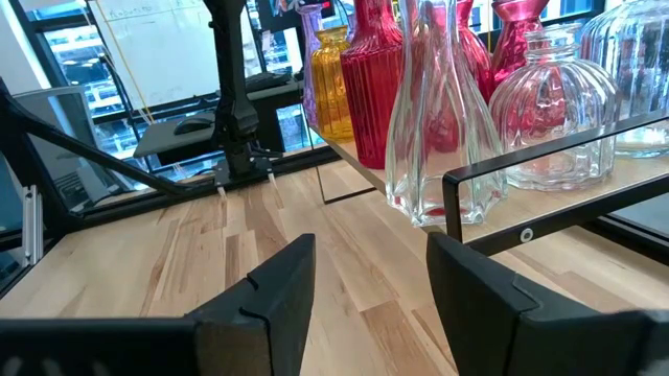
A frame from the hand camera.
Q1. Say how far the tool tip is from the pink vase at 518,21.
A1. 9.5 inches

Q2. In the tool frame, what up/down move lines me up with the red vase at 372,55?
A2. up 2.4 inches

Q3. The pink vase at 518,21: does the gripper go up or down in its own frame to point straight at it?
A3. up

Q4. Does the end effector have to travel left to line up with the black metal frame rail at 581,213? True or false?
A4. false

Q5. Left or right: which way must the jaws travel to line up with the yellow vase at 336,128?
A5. left

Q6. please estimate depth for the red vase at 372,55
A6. 9.2 inches

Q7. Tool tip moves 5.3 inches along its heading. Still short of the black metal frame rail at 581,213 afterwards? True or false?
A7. false

